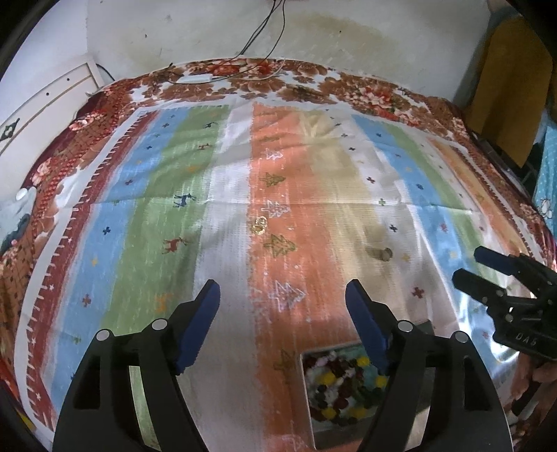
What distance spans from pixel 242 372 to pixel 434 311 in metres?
0.264

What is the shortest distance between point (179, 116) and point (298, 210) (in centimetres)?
44.7

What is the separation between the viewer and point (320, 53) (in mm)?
714

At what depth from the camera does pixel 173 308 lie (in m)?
0.205

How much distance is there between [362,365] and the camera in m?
0.180

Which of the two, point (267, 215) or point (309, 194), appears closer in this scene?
point (267, 215)

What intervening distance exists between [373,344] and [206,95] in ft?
2.523

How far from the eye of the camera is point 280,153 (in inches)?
16.06

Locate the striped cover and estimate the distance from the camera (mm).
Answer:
(313, 174), 379 mm

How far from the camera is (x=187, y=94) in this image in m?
0.578

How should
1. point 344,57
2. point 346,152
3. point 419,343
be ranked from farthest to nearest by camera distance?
point 344,57, point 346,152, point 419,343

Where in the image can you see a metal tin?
(309, 410)

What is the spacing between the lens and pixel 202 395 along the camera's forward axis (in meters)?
0.153

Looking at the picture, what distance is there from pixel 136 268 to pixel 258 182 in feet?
0.763

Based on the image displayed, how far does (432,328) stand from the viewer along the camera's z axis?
0.159 meters

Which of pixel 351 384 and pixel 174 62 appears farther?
pixel 174 62

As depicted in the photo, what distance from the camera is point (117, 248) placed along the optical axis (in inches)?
9.38

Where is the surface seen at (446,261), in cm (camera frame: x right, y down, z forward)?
(29.4, 5.7, 29.7)

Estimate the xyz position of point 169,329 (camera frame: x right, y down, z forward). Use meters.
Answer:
(-0.046, 0.040, 0.070)
